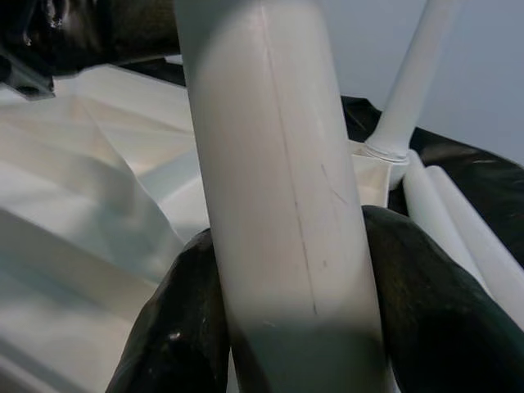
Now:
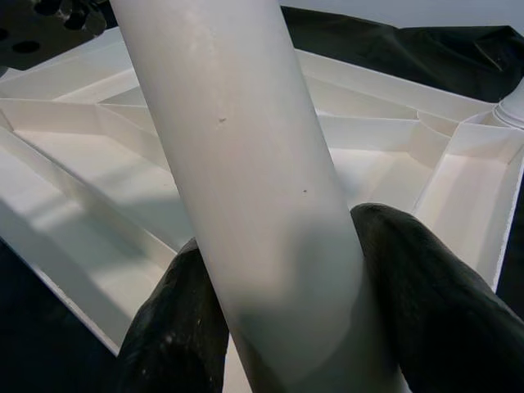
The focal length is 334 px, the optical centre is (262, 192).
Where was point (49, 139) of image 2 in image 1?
out of view
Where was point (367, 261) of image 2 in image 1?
on the gripper
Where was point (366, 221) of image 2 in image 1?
on the gripper
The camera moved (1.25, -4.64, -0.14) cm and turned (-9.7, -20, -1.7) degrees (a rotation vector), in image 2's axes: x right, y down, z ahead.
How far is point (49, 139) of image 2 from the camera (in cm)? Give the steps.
Match in image 1: out of view, so can't triangulate
Depth by eye ≈ 26.0 cm
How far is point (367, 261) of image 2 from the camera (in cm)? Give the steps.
Match in image 1: it moves with the camera, so can't triangulate
Depth by eye ≈ 7.5 cm
